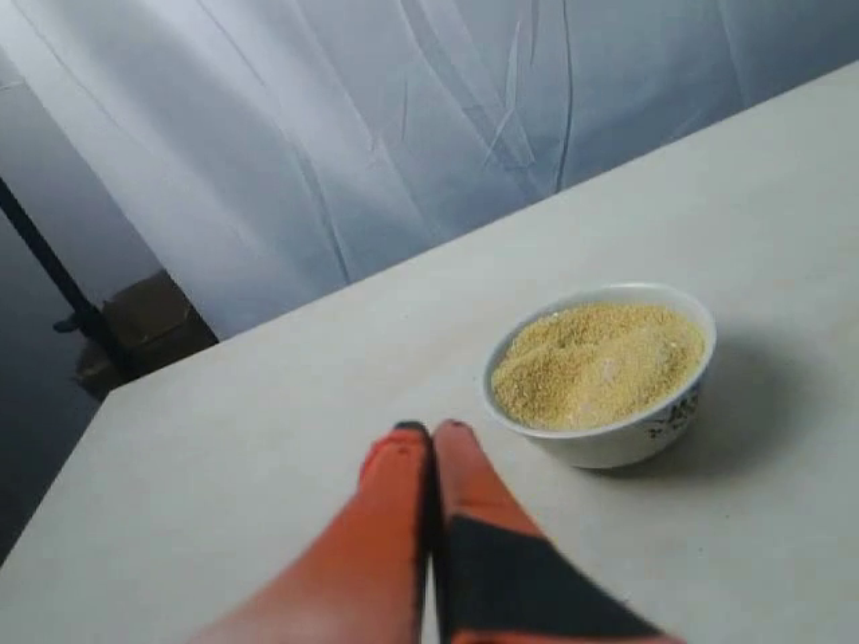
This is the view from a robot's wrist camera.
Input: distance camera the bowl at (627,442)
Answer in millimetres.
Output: Depth: 316mm.
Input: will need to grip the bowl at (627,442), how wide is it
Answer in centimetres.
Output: I'd put it at 11.8cm.
